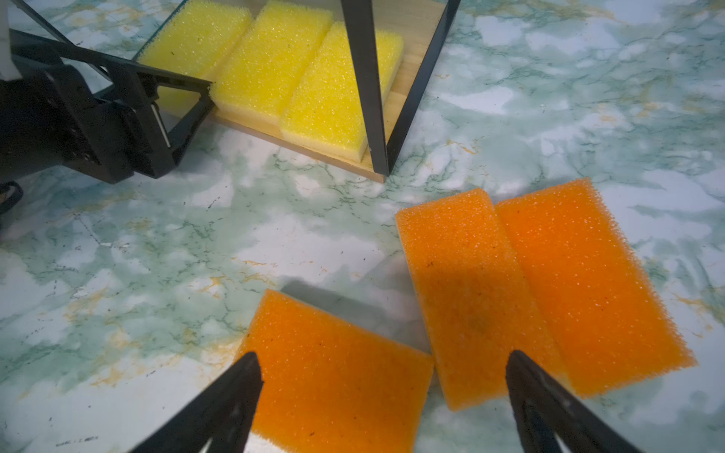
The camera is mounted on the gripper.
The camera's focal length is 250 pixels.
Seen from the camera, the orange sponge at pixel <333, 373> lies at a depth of 15.0 cm.
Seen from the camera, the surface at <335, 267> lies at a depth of 18.9 cm.
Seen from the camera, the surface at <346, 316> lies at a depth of 17.8 cm.
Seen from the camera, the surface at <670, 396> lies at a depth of 15.1 cm.
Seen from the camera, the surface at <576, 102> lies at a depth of 22.5 cm.
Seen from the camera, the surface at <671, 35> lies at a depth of 24.4 cm.
